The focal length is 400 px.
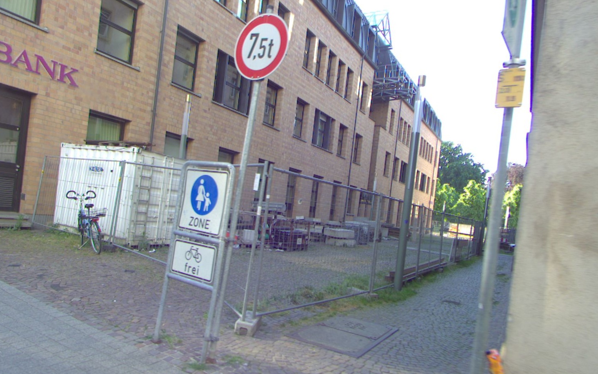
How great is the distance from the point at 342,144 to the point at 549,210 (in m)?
27.1

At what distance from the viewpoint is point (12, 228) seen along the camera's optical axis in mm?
9951

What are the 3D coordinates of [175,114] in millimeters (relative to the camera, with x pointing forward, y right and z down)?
(14780, -4588, -2550)

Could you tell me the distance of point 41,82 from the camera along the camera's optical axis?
10.6 m

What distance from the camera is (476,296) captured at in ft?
31.6

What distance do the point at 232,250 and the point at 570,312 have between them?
8.31 feet

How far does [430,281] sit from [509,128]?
982cm

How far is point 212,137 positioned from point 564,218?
15.4 meters

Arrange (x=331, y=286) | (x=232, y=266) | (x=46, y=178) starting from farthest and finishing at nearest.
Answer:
(x=46, y=178) → (x=232, y=266) → (x=331, y=286)

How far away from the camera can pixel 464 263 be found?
18041mm

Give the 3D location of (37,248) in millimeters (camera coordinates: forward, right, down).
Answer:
(8074, -5508, 1236)

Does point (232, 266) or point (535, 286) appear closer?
point (535, 286)

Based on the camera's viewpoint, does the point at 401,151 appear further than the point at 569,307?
Yes

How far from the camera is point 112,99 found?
1244 centimetres

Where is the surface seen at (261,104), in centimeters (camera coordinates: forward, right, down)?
(390, -37, -76)

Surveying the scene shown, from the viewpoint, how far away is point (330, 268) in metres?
10.6

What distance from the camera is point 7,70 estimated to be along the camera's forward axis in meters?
9.89

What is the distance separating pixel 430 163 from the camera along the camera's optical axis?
53744mm

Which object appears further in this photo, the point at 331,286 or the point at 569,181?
the point at 331,286

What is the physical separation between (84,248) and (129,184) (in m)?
1.74

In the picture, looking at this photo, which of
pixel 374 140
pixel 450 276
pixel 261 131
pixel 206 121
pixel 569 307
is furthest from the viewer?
pixel 374 140

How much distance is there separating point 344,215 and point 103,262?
23.2 metres

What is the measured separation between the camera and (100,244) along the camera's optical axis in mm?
7889
